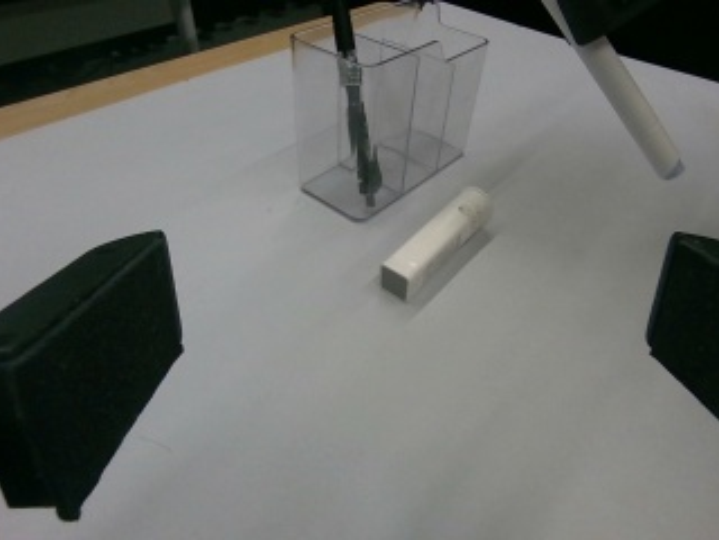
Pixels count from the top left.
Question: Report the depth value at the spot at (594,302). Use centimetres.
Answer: Roughly 27 centimetres from the viewpoint.

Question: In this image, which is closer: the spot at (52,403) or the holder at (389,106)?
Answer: The spot at (52,403) is closer to the camera.

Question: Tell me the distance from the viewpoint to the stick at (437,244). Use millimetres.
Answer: About 270 millimetres.

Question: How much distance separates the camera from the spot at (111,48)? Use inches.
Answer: Close to 78 inches.

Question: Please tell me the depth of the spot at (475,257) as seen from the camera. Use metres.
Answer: It's about 0.29 metres away.

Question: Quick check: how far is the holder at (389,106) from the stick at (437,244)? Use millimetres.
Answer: About 81 millimetres, straight-line.

